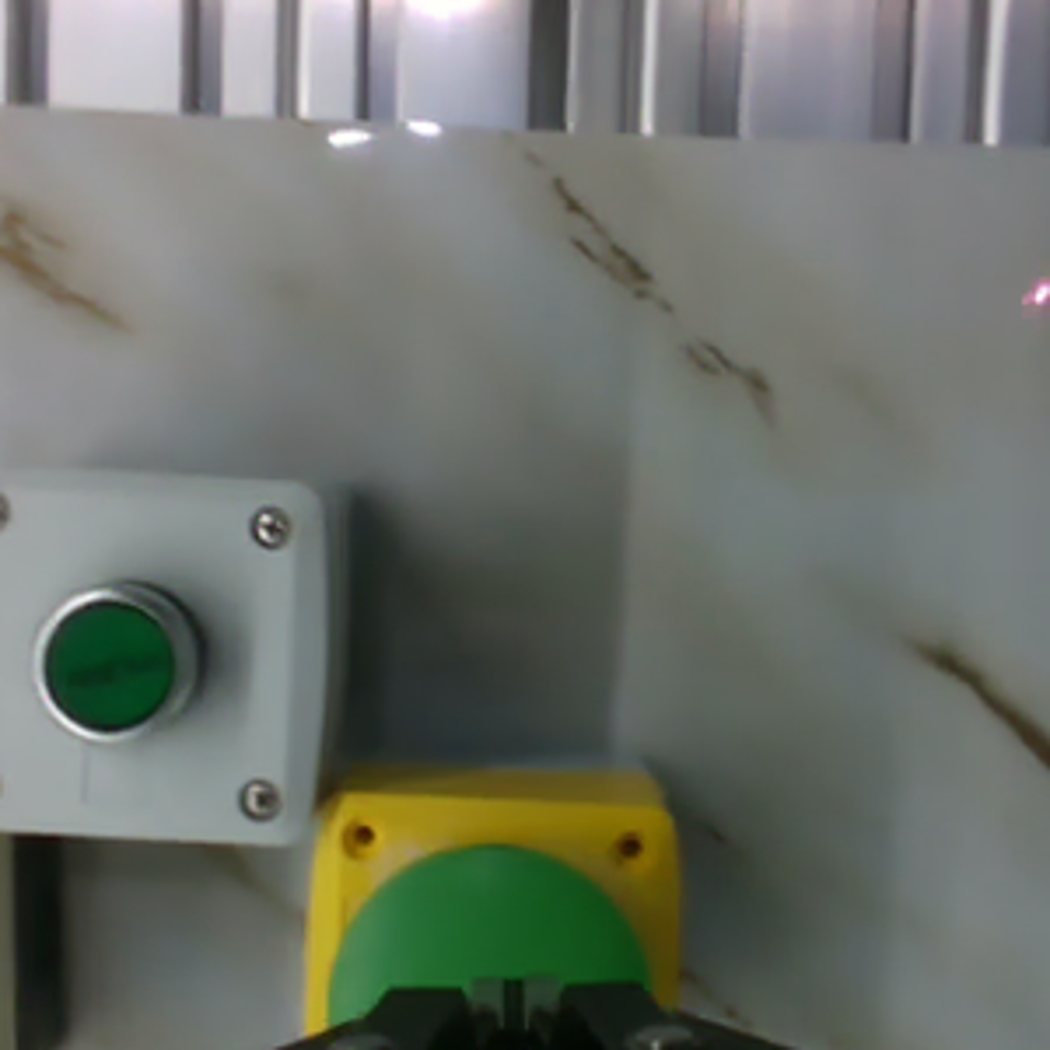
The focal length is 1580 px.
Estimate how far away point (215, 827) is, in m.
0.300
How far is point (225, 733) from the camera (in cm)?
29.7
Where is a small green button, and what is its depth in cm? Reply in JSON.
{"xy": [117, 659], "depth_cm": 28.6}
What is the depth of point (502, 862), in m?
0.285
